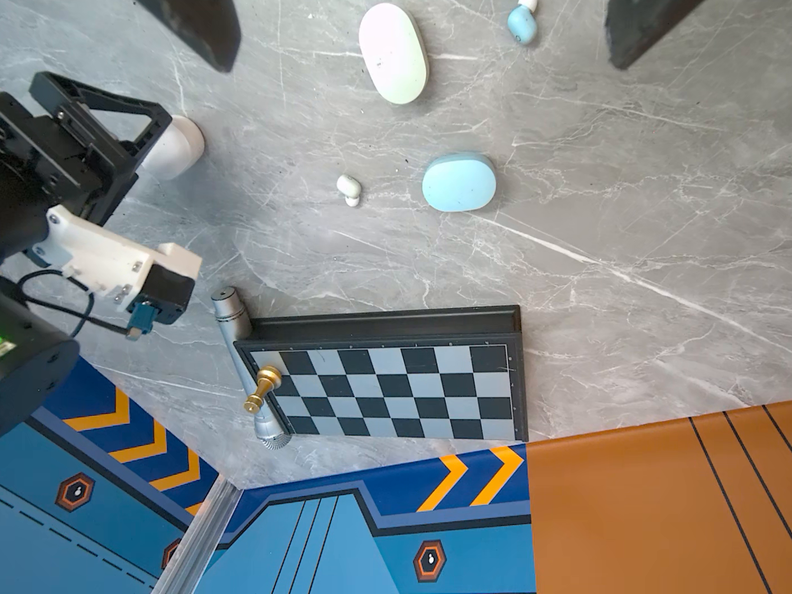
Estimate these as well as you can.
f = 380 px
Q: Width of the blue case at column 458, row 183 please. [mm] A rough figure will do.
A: around 59 millimeters
